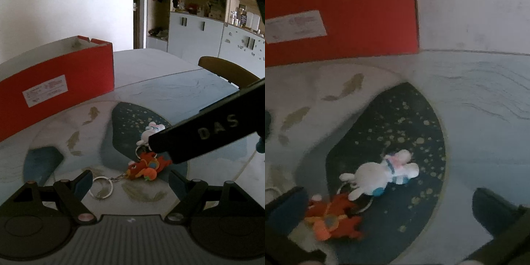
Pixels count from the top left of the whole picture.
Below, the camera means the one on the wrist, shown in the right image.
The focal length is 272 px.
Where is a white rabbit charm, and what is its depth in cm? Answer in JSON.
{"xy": [378, 175], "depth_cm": 18.9}
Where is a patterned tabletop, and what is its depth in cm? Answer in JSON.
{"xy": [525, 32], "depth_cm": 30.3}
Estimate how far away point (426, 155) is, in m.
0.216
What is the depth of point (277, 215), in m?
0.100
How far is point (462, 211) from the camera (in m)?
0.184
